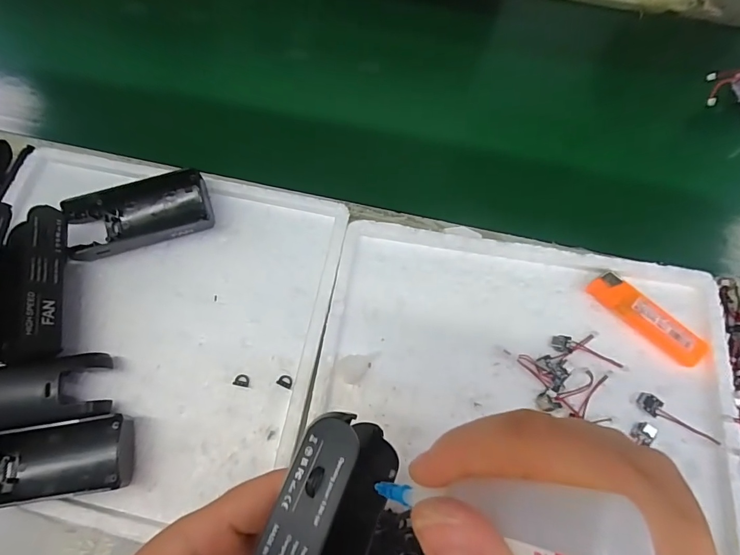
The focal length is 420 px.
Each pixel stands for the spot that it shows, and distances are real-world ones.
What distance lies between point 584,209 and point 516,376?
37.3 cm

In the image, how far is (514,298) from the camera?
31.6 centimetres

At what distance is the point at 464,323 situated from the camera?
309mm

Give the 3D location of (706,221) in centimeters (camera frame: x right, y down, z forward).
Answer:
(38.2, -6.4, 50.6)

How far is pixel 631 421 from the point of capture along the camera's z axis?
11.48 inches

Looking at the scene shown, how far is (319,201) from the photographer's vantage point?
13.07 inches

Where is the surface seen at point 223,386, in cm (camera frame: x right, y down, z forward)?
(-10.3, 7.7, 28.5)

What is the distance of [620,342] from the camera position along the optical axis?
30.6cm

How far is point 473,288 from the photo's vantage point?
1.040 feet

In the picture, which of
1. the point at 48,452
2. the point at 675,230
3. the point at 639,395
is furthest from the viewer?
the point at 675,230

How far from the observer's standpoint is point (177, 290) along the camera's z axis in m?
0.303

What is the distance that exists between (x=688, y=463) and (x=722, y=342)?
8.6 centimetres

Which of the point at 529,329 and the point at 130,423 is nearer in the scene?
the point at 130,423

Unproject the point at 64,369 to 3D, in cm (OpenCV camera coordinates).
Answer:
(-20.1, 6.1, 25.8)

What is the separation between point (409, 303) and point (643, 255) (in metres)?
0.400

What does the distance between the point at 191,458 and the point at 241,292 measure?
0.118 metres

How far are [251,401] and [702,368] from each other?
0.307 metres

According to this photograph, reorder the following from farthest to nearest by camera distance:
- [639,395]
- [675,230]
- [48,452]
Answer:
1. [675,230]
2. [639,395]
3. [48,452]

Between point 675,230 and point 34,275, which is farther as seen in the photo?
point 675,230

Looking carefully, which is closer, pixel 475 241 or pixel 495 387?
pixel 495 387

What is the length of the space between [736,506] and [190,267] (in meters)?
0.391

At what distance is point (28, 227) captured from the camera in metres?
0.271

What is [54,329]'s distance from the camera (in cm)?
26.0
